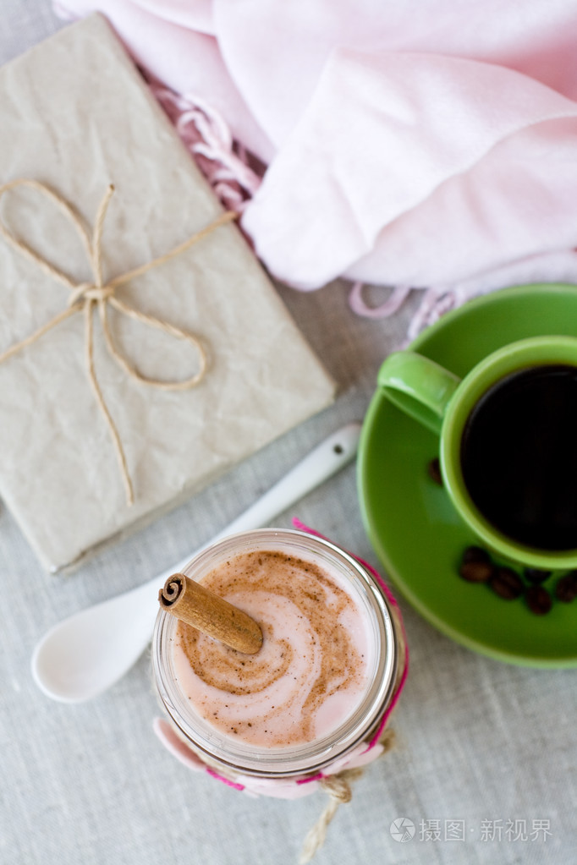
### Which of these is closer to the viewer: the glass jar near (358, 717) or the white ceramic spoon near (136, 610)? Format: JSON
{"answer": "glass jar"}

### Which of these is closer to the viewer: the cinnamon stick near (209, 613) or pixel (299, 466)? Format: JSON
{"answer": "cinnamon stick near (209, 613)"}

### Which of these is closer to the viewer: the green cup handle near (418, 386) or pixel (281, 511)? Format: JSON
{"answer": "green cup handle near (418, 386)"}

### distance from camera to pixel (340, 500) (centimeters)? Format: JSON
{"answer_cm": 40.6}

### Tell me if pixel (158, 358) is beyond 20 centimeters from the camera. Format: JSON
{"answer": true}

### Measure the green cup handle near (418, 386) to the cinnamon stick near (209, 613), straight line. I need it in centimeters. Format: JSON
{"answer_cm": 10.7}

